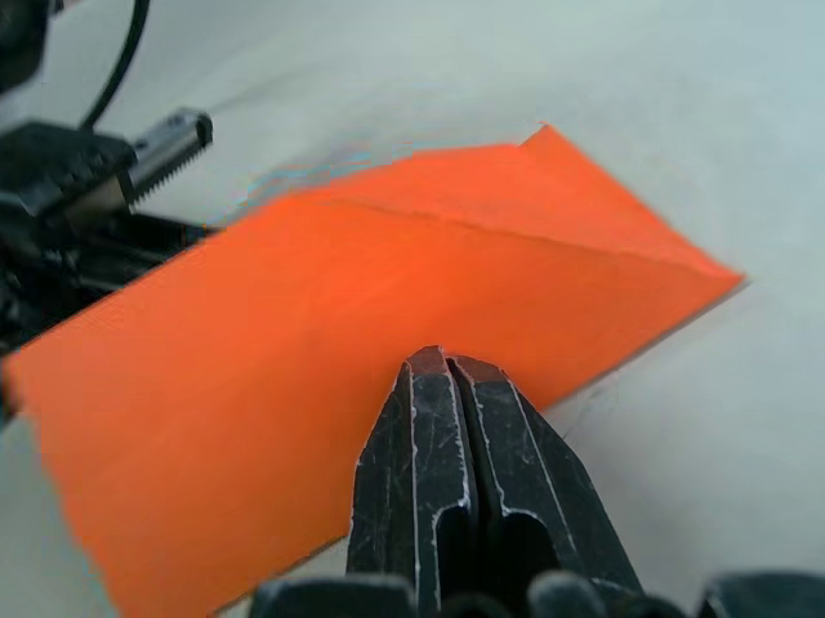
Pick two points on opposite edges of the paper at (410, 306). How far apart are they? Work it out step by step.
Physical size ≈ 14.3 cm
Opposite edges: (65, 511), (617, 184)
Size in the image = √((617 - 65)² + (511 - 184)²) = 642 px
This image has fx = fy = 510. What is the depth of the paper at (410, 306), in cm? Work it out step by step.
Distance = focal length · physical size / size in the image = 510 · 14.3 / 642 = 11.4 cm
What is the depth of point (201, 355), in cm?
10.8
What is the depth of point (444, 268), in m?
0.106
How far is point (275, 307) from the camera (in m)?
0.113
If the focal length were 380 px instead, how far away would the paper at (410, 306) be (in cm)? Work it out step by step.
Distance = focal length · physical size / size in the image = 380 · 14.3 / 642 = 8.5 cm
